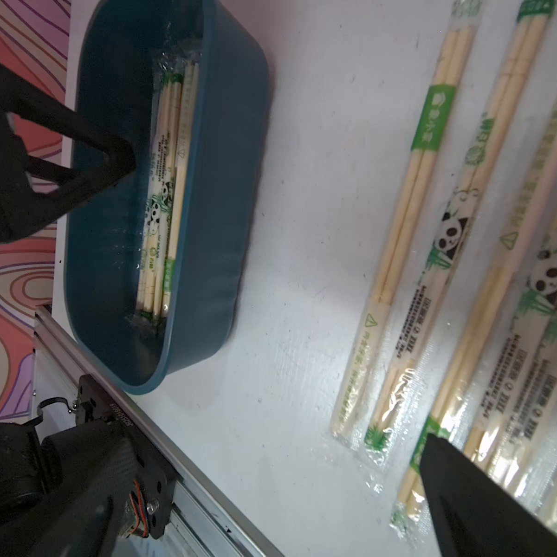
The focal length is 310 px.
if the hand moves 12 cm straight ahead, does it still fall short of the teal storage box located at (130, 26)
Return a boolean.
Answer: true
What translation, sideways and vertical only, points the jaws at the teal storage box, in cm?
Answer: left by 11.8, up by 14.1
